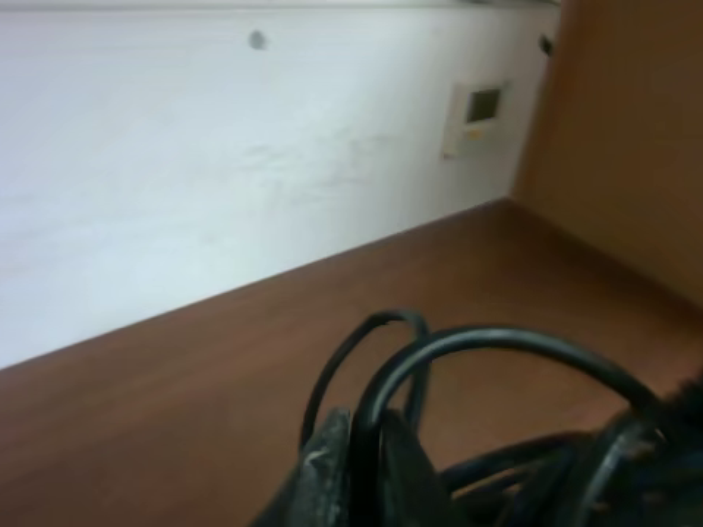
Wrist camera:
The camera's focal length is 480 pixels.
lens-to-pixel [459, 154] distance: 33 inches
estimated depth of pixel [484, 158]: 35 inches
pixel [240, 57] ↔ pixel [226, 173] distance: 5 inches
